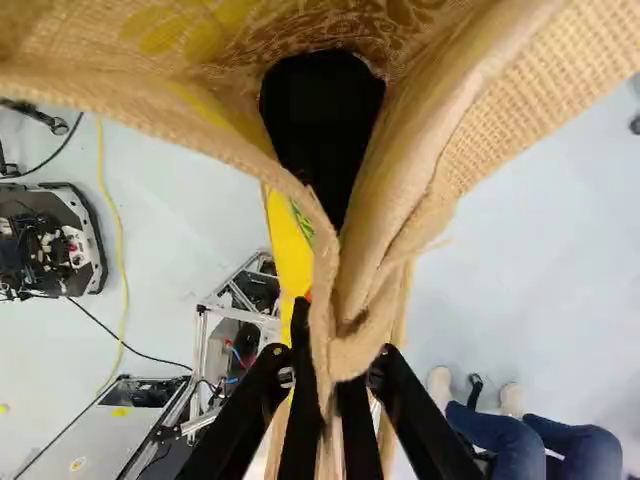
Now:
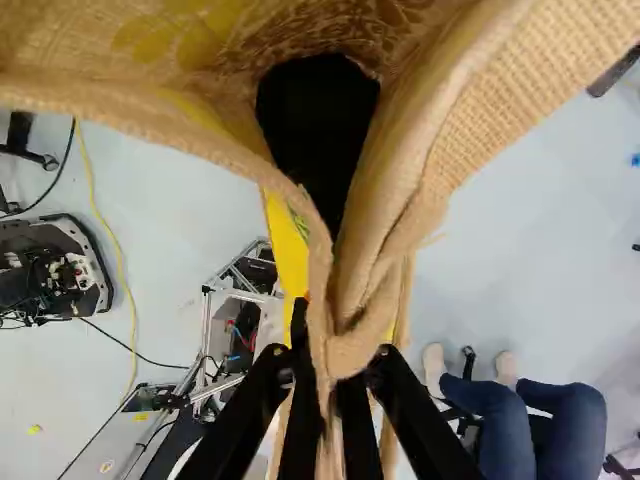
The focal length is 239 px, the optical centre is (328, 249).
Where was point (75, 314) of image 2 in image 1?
[63, 292]
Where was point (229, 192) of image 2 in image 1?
[248, 182]
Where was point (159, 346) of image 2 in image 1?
[148, 337]
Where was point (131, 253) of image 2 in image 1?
[133, 234]
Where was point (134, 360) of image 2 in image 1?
[119, 349]
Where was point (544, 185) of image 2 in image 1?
[575, 216]
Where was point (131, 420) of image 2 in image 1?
[108, 415]
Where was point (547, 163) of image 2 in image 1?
[581, 193]
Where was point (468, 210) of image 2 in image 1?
[496, 232]
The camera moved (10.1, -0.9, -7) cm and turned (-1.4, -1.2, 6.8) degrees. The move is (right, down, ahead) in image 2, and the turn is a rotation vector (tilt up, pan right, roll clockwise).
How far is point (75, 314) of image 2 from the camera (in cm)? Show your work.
Same point in image 1: (63, 292)
Lens distortion: too large to triangulate
Depth by eye ≈ 119.4 cm
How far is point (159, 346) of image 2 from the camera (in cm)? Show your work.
Same point in image 1: (148, 337)
Lens distortion: small
With the camera's turn undone = (148, 337) rotated by (1.4, 1.2, -6.8) degrees = (168, 349)
Disparity in x = 168 - 159 = 9 px, too small to triangulate
Depth by eye ≈ 141.6 cm
